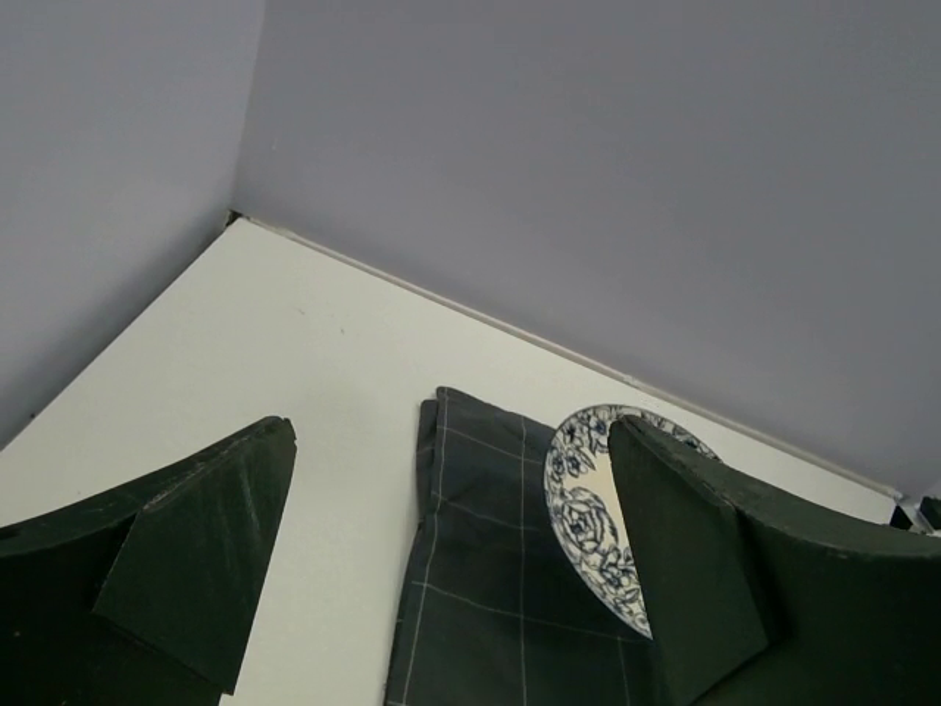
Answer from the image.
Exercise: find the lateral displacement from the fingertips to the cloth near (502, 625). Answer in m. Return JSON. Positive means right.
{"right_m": 0.029}

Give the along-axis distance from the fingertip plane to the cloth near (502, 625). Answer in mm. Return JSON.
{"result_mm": 47}

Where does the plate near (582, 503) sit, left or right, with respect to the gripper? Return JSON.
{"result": "right"}

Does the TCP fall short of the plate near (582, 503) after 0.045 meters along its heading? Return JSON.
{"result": true}

